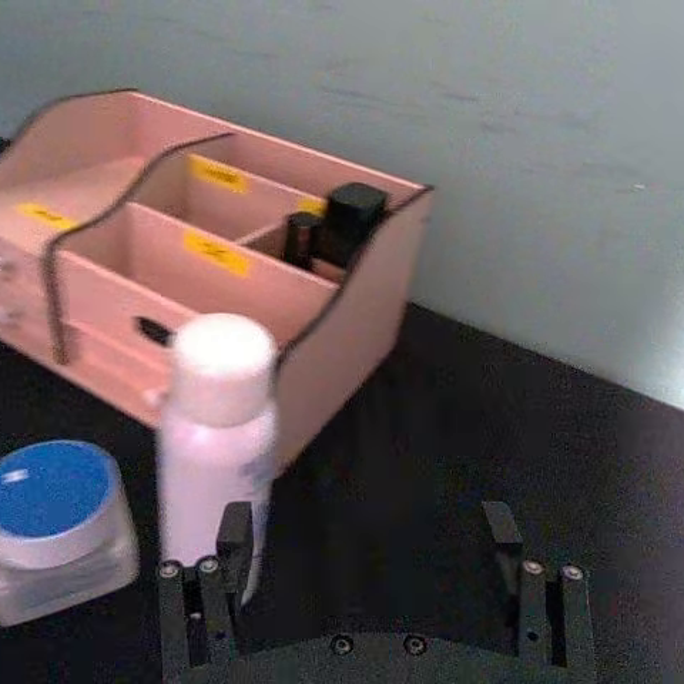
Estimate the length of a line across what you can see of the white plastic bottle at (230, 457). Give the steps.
Physical span ≈ 4.4 cm
Endpoints: (159, 455), (276, 459)
Span in the image = sqrt((276 - 159)^2 + (459 - 455)^2) = 117 px
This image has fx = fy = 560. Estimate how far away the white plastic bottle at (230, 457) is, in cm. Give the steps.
Depth = focal length * physical span / span in the image = 560 * 4.4 / 117 = 21.1 cm
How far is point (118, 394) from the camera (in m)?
0.362
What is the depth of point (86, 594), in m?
0.257
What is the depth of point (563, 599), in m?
0.127
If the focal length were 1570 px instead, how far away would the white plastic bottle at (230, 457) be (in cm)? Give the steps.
Depth = focal length * physical span / span in the image = 1570 * 4.4 / 117 = 59.0 cm
